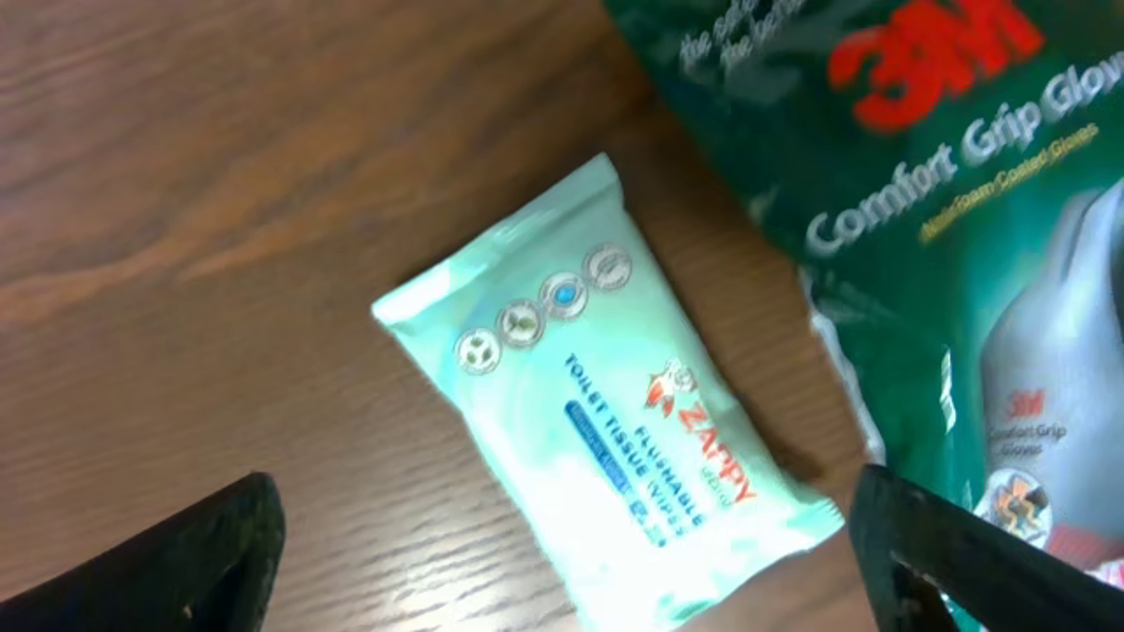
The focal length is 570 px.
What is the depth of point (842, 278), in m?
0.157
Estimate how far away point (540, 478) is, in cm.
18.3
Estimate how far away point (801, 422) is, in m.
0.185
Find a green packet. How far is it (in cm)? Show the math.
Pixel: (545, 330)
Endpoints: (486, 231), (725, 595)
Size in the image = √((725 − 486)² + (595 − 231)²) = 435 px
Physical size ≈ 14.2 cm
Depth = focal length × physical size / size in the image = 570 × 14.2 / 435 = 18.6 cm
